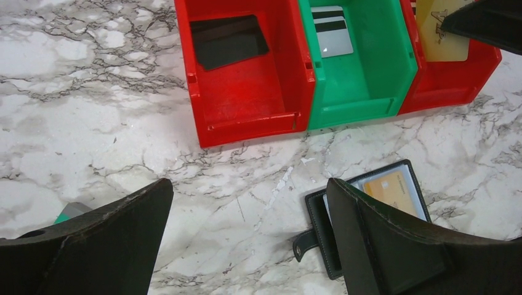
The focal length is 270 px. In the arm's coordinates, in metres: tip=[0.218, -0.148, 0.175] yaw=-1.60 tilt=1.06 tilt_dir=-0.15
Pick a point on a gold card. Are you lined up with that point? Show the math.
Gold card: pixel (444, 45)
Going straight down, the gripper lands at: (227, 191)
Offset right in the image ≈ 0.215 m
Offset up in the image ≈ 0.148 m
Image right, in the arm's axes = (cos(yaw), sin(yaw)) = (cos(-1.60), sin(-1.60)) = (-0.029, -1.000)
Image up, in the arm's axes = (-sin(yaw), cos(yaw)) = (1.000, -0.029)
Move = offset right × image right + offset up × image up = 0.215 × (-0.029, -1.000) + 0.148 × (1.000, -0.029) = (0.142, -0.219) m
Goal = tip + move = (0.218, -0.148) + (0.142, -0.219) = (0.360, -0.367) m
Distance to move = √(0.142² + (-0.219)²) = 0.261 m
Lined up (within 0.02 m)? 0.261 ≥ 0.02, so no
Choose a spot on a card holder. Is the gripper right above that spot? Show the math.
Card holder: pixel (317, 236)
Going straight down, the gripper lands at: (227, 191)
Offset right in the image ≈ 0.105 m
Offset up in the image ≈ -0.052 m
Image right, in the arm's axes = (cos(yaw), sin(yaw)) = (cos(-1.60), sin(-1.60)) = (-0.029, -1.000)
Image up, in the arm's axes = (-sin(yaw), cos(yaw)) = (1.000, -0.029)
Move = offset right × image right + offset up × image up = 0.105 × (-0.029, -1.000) + (-0.052) × (1.000, -0.029) = (-0.055, -0.103) m
Goal = tip + move = (0.218, -0.148) + (-0.055, -0.103) = (0.163, -0.251) m
Distance to move = √((-0.055)² + (-0.103)²) = 0.117 m
Lined up (within 0.02 m)? 0.117 ≥ 0.02, so no
